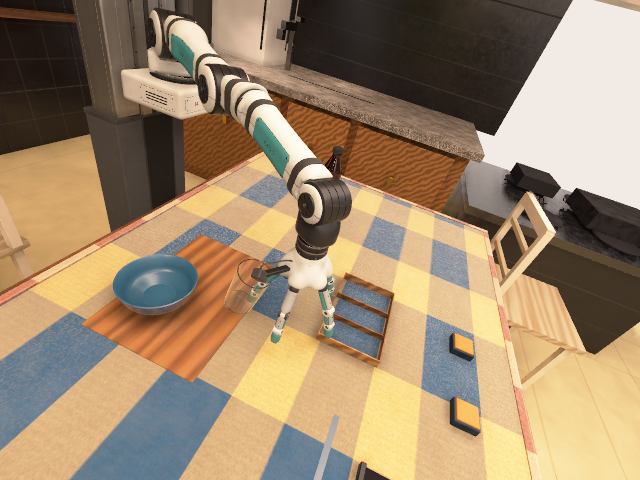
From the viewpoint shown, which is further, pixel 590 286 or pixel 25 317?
pixel 590 286

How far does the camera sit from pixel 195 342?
580 millimetres

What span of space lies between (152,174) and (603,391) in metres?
2.570

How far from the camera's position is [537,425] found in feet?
4.812

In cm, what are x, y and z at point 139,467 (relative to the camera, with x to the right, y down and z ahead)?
(-24.9, 31.4, 42.0)

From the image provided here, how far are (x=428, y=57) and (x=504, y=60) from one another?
537mm

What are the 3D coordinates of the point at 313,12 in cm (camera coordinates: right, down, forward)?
(-5.3, -185.8, 248.1)

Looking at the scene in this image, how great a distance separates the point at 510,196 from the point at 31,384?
2365 millimetres

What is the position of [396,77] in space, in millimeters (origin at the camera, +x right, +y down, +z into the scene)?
(633, -1344, 2513)

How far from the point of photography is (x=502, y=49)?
7.221 feet

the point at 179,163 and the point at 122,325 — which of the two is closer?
the point at 122,325

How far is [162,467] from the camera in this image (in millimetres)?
426

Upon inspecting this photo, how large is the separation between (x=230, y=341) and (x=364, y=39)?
265.4cm

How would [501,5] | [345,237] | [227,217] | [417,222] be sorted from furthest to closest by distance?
[501,5], [417,222], [345,237], [227,217]

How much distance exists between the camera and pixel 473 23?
2.183m

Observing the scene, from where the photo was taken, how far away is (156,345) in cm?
55.8

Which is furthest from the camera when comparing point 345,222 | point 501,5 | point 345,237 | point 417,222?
point 501,5

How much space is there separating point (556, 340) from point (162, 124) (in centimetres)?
180.2

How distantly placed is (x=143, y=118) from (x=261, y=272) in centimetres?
81.9

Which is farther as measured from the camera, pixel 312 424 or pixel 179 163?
pixel 179 163

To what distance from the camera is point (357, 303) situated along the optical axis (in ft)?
2.469

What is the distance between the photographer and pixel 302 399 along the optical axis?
0.545 metres

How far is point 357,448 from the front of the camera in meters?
0.503
